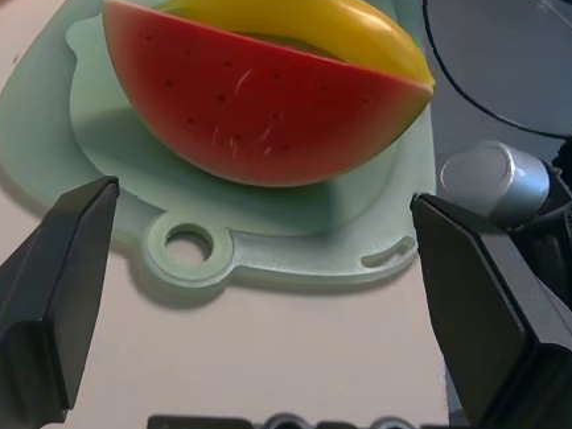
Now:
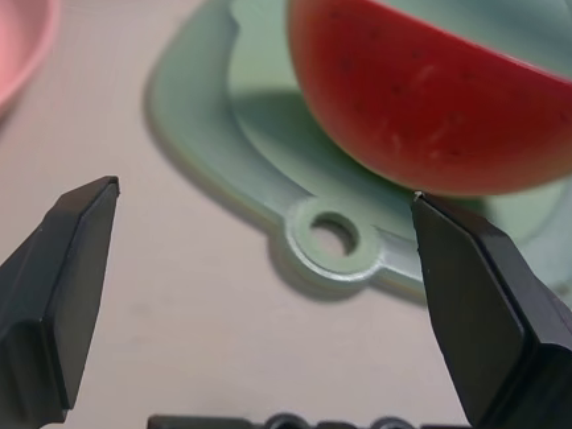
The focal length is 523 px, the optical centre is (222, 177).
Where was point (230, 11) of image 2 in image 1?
[66, 41]
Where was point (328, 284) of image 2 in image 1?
[190, 292]
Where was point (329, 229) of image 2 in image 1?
[186, 239]
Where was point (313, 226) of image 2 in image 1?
[170, 240]
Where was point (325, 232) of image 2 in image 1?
[182, 243]
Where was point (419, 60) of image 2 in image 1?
[233, 68]
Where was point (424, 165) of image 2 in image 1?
[261, 163]
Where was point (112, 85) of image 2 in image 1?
out of view
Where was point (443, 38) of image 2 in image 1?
[249, 46]
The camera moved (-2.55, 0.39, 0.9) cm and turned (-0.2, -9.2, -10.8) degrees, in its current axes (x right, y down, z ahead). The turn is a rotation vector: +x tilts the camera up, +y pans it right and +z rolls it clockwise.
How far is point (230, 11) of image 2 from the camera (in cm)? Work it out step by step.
In image 1: (66, 41)
Lens distortion: small
With the camera's turn undone = (66, 41) rotated by (0.2, 9.2, 10.8) degrees = (181, 25)
Parallax in x = 181 - 230 = -49 px
Pixels from centre = 181 - 222 = -41 px
Depth = (focal length × move right - pixels from centre × move ahead) / parallax = (523 × (-2.55) - (-41) × 0.9) / (-49) = (-1333.65 - (-36.9)) / (-49) = -1296.75 / (-49) = 26.5 cm
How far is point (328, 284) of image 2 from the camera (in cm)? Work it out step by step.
In image 1: (190, 292)
Lens distortion: small
With the camera's turn undone = (190, 292) rotated by (0.2, 9.2, 10.8) degrees = (253, 290)
Parallax in x = 253 - 328 = -75 px
Pixels from centre = 253 - 222 = 31 px
Depth = (focal length × move right - pixels from centre × move ahead) / parallax = (523 × (-2.55) - 31 × 0.9) / (-75) = (-1333.65 - 27.9) / (-75) = -1361.55 / (-75) = 18.2 cm
